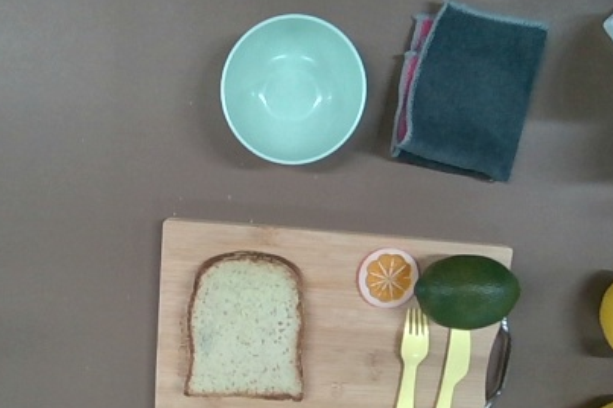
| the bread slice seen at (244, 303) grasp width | 4.4 in |
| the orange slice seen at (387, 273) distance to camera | 21.9 in |
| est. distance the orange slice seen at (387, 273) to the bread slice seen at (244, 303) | 5.5 in |
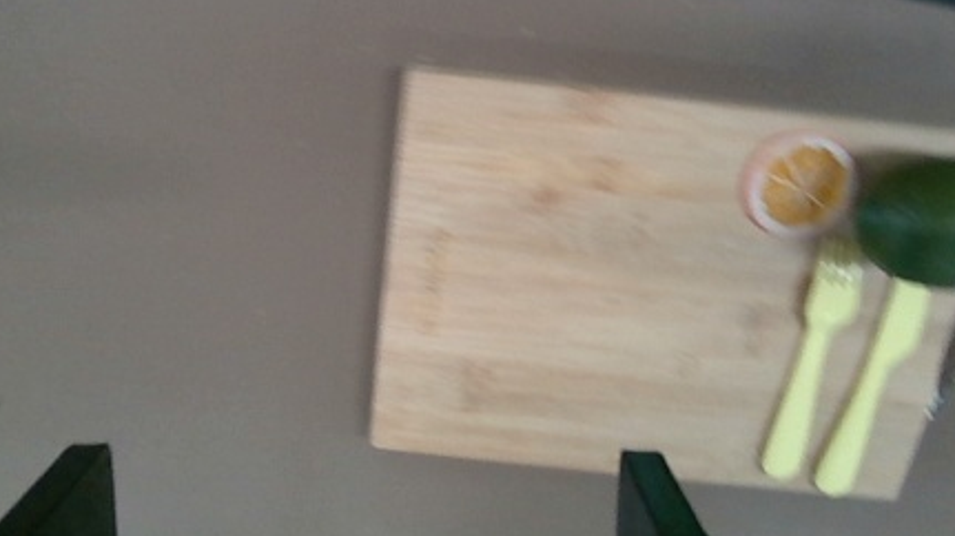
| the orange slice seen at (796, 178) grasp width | 2.3 in |
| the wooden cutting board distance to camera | 19.2 in |
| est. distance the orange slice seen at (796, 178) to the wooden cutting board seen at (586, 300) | 5.2 in |
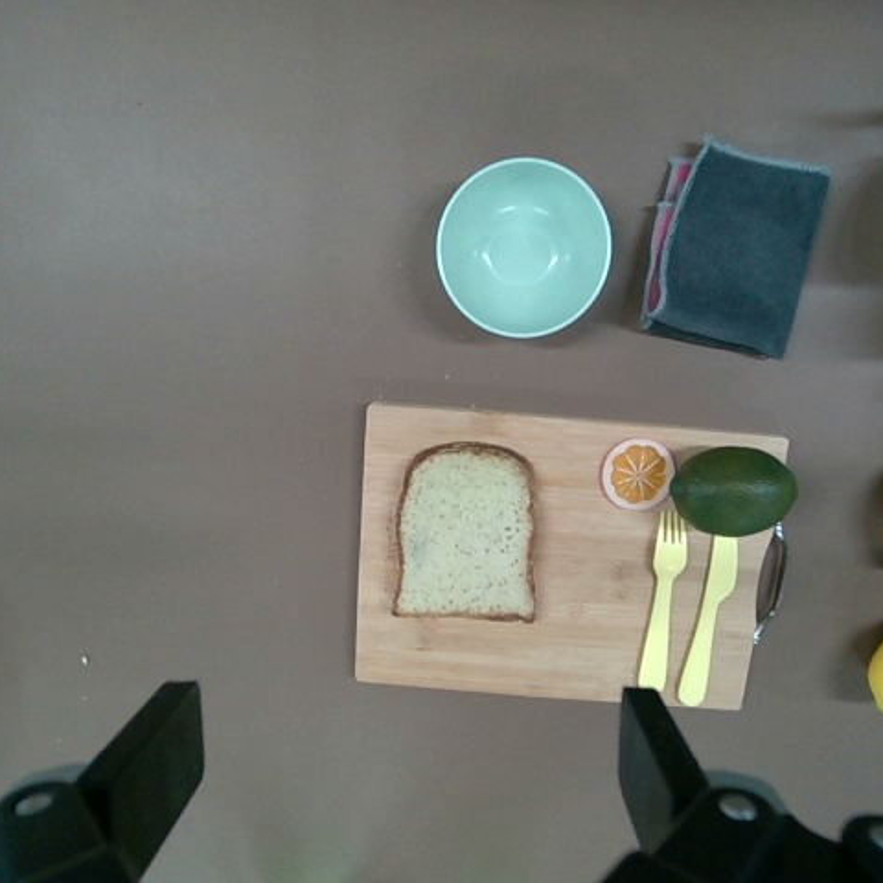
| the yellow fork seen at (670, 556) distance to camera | 22.3 in |
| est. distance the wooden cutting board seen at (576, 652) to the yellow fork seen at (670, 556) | 4.5 in |
